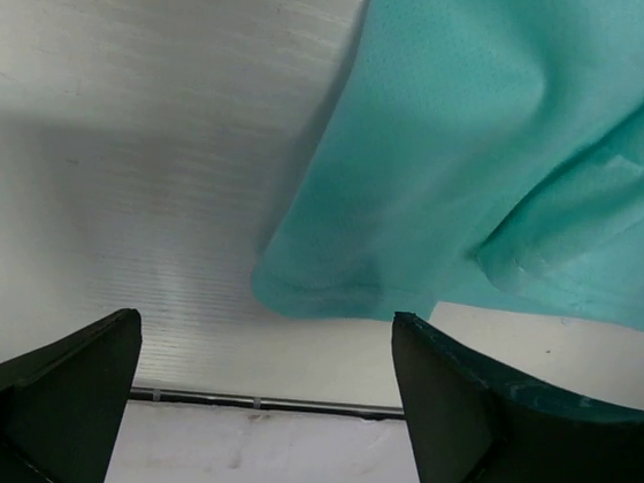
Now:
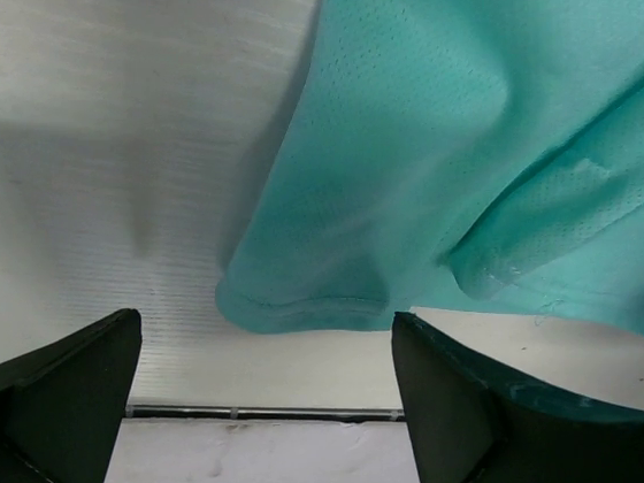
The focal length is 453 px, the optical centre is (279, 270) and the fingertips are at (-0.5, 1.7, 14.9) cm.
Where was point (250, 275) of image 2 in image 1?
[285, 261]
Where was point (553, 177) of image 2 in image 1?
[586, 173]
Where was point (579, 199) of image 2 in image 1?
[610, 195]
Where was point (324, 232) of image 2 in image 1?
[360, 221]
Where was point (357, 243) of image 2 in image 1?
[388, 233]
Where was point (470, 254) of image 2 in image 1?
[501, 247]
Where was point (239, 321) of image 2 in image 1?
[273, 305]
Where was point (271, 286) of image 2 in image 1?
[306, 273]
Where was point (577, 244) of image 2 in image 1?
[608, 239]
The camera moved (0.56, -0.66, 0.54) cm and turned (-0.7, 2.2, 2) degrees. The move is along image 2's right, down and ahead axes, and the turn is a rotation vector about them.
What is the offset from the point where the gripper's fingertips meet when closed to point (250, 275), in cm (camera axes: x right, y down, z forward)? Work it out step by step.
In image 1: (285, 261)
Lens distortion: small
With the camera's turn undone = (285, 261) rotated by (0.7, -2.2, -2) degrees = (267, 256)
Parallax in y = 256 - 275 = -19 px
Pixels from centre = 256 - 270 = -14 px
Depth = (focal length * move down - pixels from centre * move ahead) / parallax = (453 * (-0.66) - (-14) * 0.54) / (-19) = (-298.98 - (-7.56)) / (-19) = -291.42 / (-19) = 15.3 cm
Right of the camera = (x - centre x) * depth / focal length = (250 - 279) * 15.3 / 453 = -1.0 cm
Down from the camera = (y - centre y) * depth / focal length = (275 - 270) * 15.3 / 453 = 0.2 cm
From the fingertips = (right, down, depth) - fingertips = (-1.0, 0.2, 15.3) - (-0.5, 1.7, 14.9) = (-0.5, -1.5, 0.4) cm
Is that point where the fingertips would close? maybe
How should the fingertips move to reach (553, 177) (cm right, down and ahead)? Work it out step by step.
In image 1: (586, 173)
Lens distortion: small
With the camera's turn undone = (586, 173) rotated by (0.7, -2.2, -2) degrees = (559, 160)
Parallax in y = 160 - 177 = -17 px
Pixels from centre = 160 - 270 = -110 px
Depth = (focal length * move down - pixels from centre * move ahead) / parallax = (453 * (-0.66) - (-110) * 0.54) / (-17) = (-298.98 - (-59.4)) / (-17) = -239.58 / (-17) = 14.1 cm
Right of the camera = (x - centre x) * depth / focal length = (553 - 279) * 14.1 / 453 = 8.5 cm
Down from the camera = (y - centre y) * depth / focal length = (177 - 270) * 14.1 / 453 = -2.9 cm
From the fingertips = (right, down, depth) - fingertips = (8.5, -2.9, 14.1) - (-0.5, 1.7, 14.9) = (9.0, -4.6, -0.8) cm
Is that point where the fingertips would close? no
